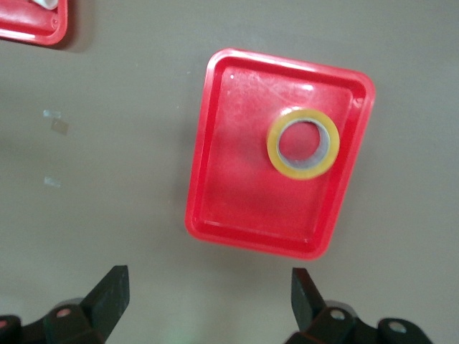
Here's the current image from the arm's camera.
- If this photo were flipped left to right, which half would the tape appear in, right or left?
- left
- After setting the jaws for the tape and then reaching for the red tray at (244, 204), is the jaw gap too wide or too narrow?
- too narrow
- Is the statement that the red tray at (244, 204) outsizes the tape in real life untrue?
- no
